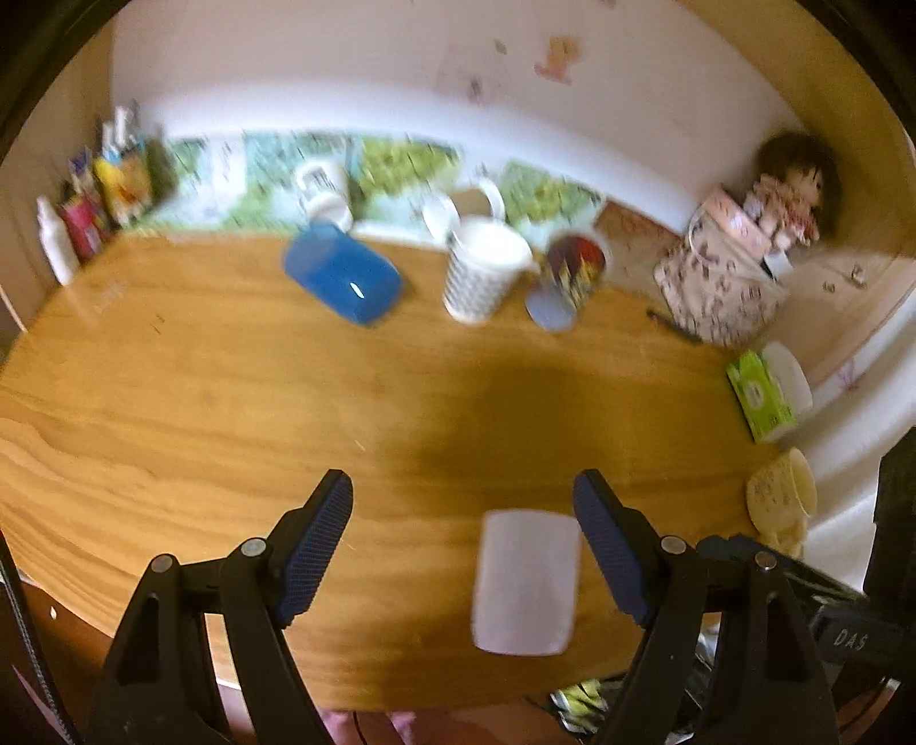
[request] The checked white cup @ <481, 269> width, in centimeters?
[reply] 6.7 centimeters
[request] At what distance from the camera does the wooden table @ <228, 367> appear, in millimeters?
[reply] 247 millimeters
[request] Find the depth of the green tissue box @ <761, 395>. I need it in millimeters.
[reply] 367 millimeters
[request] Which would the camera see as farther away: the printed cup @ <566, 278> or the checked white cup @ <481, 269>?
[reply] The printed cup
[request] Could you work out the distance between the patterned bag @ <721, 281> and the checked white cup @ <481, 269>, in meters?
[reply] 0.371 meters
